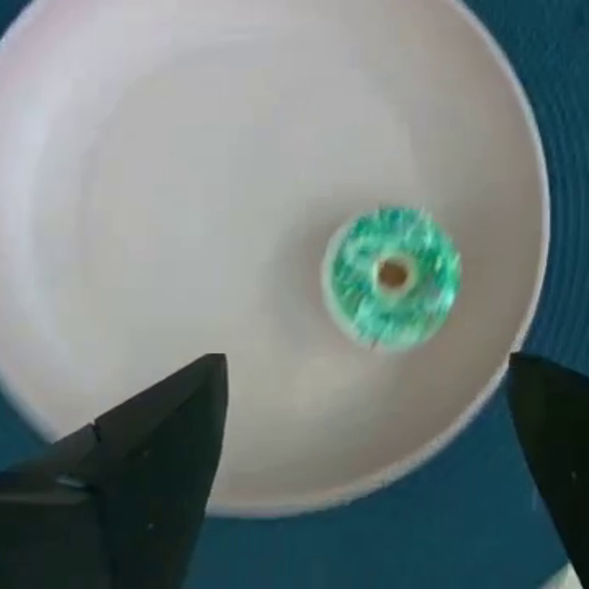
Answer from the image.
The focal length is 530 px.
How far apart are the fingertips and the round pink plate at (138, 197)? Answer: 12.5 cm
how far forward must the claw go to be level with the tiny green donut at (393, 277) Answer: 7.6 cm
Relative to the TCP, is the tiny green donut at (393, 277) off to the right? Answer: Yes
